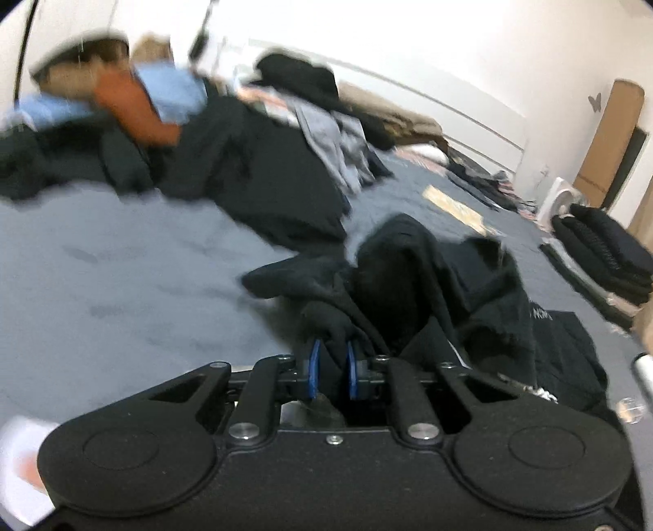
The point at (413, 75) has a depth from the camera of 138 cm.
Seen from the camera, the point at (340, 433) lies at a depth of 6 cm.
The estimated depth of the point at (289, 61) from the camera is 56 cm.
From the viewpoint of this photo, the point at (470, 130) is 152 cm away.
